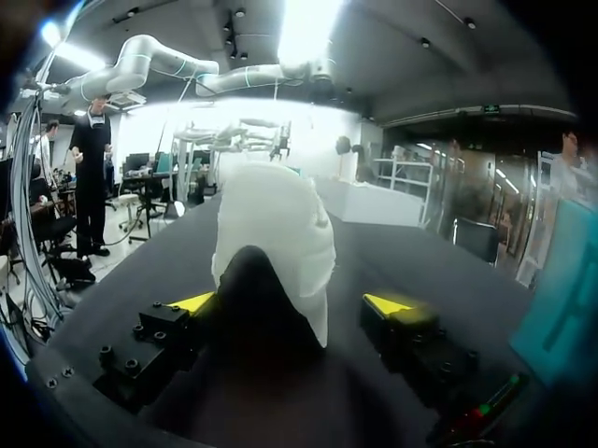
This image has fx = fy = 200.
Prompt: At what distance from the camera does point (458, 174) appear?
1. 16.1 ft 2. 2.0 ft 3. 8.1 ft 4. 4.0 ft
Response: 3

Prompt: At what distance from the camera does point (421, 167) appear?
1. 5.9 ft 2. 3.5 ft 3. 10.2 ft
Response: 3

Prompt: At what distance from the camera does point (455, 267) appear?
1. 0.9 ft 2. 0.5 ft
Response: 1

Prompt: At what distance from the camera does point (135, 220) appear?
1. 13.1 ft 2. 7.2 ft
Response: 2

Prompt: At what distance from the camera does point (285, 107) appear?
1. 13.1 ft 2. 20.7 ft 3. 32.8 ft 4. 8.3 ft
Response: 1

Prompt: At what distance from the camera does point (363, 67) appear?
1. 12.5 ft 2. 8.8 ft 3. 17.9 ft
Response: 2

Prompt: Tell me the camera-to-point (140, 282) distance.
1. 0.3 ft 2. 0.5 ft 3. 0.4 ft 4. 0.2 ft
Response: 2

